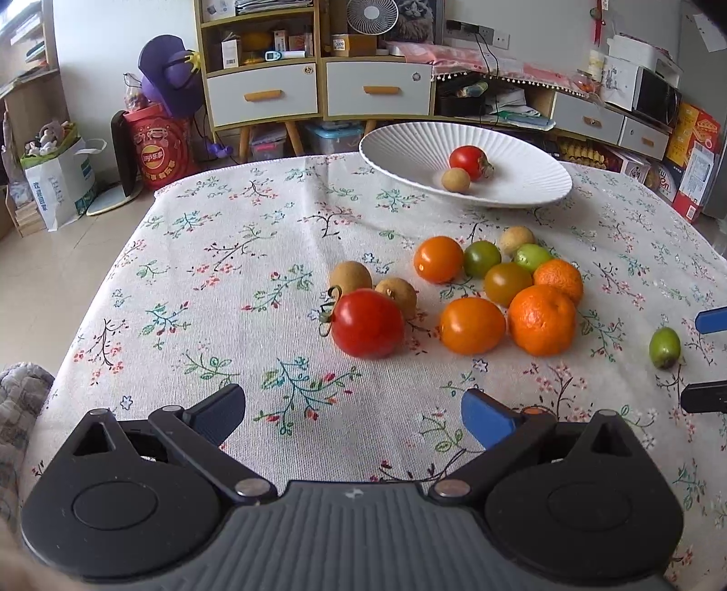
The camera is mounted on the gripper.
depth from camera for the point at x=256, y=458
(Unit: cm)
13.9 cm
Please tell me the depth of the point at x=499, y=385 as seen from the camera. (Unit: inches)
6.4 in
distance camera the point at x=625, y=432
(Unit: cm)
6.6 cm
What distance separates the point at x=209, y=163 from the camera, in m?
1.144 m
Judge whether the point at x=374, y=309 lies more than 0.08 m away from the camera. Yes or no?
yes
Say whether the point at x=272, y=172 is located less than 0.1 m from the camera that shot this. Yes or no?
no
